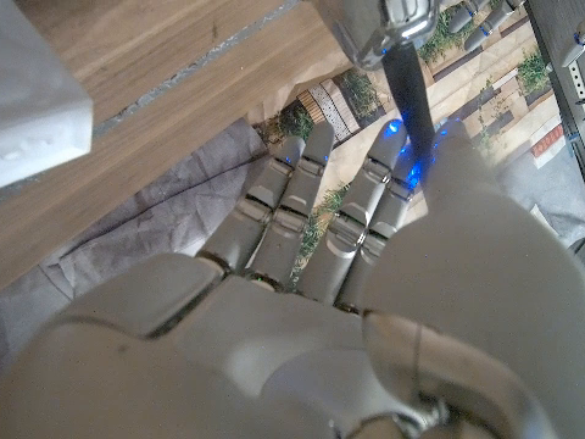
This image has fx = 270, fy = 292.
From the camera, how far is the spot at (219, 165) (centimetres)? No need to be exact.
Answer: Approx. 56 centimetres
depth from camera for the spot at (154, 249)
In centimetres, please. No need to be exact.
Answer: Approx. 53 centimetres
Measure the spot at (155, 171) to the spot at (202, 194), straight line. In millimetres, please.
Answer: Approx. 89 millimetres
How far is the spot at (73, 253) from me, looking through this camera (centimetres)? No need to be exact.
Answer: Approx. 52 centimetres
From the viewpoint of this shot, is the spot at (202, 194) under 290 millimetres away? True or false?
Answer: False
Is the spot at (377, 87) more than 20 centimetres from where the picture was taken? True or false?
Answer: True
